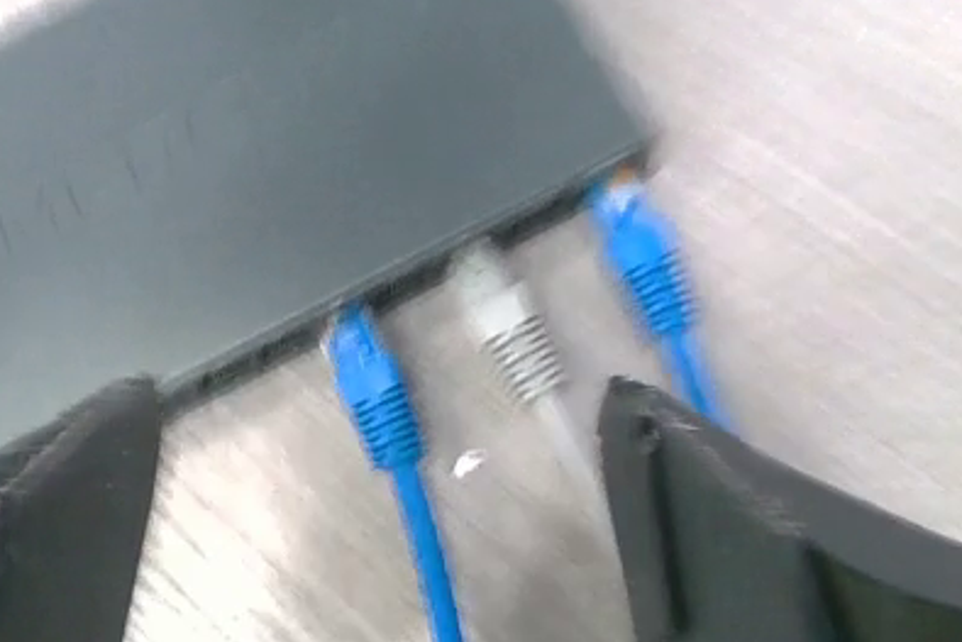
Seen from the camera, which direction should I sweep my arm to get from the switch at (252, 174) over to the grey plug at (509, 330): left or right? Right
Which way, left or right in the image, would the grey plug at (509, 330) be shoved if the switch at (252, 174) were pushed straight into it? Right
